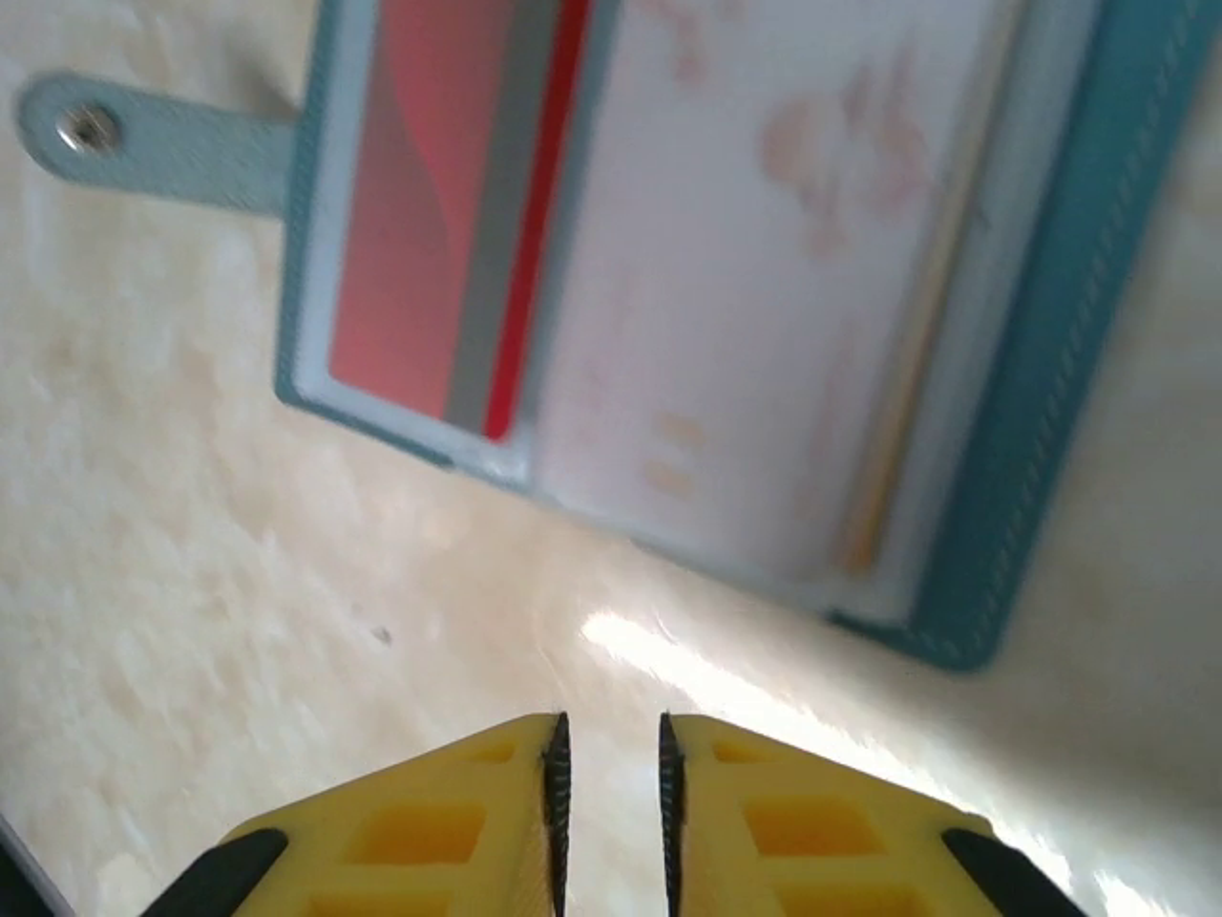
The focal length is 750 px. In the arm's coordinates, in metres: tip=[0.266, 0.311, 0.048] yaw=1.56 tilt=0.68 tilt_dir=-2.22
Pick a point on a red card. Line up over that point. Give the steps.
Red card: pixel (411, 191)
Going straight down, the gripper lands at: (740, 664)
Gap right in the image ~ -0.061 m
Gap up in the image ~ 0.083 m
Image right, in the arm's axes = (cos(yaw), sin(yaw)) = (cos(1.56), sin(1.56)) = (0.011, 1.000)
Image up, in the arm's axes = (-sin(yaw), cos(yaw)) = (-1.000, 0.011)
Move = gap right * image right + gap up * image up = -0.061 * (0.011, 1.000) + 0.083 * (-1.000, 0.011) = (-0.084, -0.060) m
New position = tip + move = (0.266, 0.311) + (-0.084, -0.060) = (0.182, 0.251) m
Distance to move = sqrt((-0.084)**2 + (-0.060)**2) = 0.103 m
Already lined up (within 0.02 m)? 0.103 >= 0.02, so no
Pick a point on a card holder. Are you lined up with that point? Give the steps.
Card holder: pixel (1060, 363)
Going straight down, the gripper lands at: (740, 664)
Gap right in the image ~ 0.045 m
Gap up in the image ~ 0.047 m
Image right, in the arm's axes = (cos(yaw), sin(yaw)) = (cos(1.56), sin(1.56)) = (0.011, 1.000)
Image up, in the arm's axes = (-sin(yaw), cos(yaw)) = (-1.000, 0.011)
Move = gap right * image right + gap up * image up = 0.045 * (0.011, 1.000) + 0.047 * (-1.000, 0.011) = (-0.047, 0.046) m
New position = tip + move = (0.266, 0.311) + (-0.047, 0.046) = (0.219, 0.357) m
Distance to move = sqrt((-0.047)**2 + 0.046**2) = 0.066 m
Lined up (within 0.02 m)? 0.066 >= 0.02, so no
